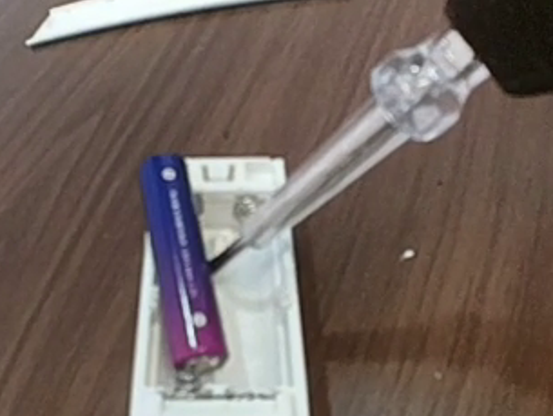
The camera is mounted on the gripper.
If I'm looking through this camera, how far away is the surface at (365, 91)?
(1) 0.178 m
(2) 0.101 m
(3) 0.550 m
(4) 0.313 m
(1)
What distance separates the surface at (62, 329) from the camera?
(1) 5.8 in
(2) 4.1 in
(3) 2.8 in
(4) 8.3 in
(1)
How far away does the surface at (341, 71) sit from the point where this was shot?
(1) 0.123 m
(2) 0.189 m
(2)
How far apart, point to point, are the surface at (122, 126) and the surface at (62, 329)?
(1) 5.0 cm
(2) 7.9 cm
(2)
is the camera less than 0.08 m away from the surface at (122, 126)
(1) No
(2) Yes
(1)
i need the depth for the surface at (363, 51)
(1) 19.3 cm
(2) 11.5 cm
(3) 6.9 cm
(1)
